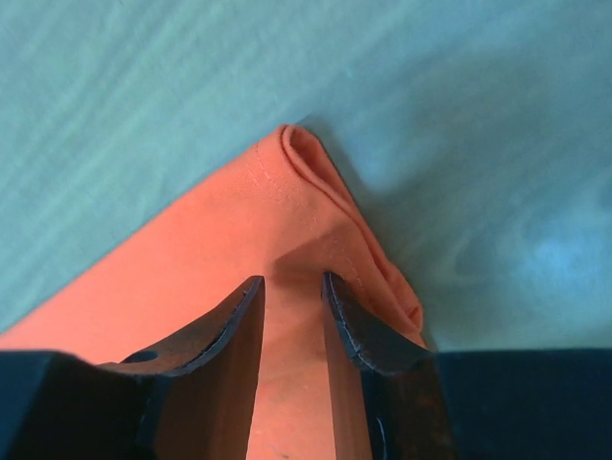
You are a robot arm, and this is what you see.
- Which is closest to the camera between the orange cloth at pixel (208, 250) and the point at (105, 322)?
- The orange cloth at pixel (208, 250).
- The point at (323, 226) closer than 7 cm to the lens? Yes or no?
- No.
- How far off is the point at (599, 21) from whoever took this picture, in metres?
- Roughly 0.104 m.
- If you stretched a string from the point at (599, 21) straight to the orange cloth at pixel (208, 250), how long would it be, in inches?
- Roughly 5.9 in.
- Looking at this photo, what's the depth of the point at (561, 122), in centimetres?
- Roughly 11.2 cm.
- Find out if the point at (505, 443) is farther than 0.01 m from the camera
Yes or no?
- Yes.
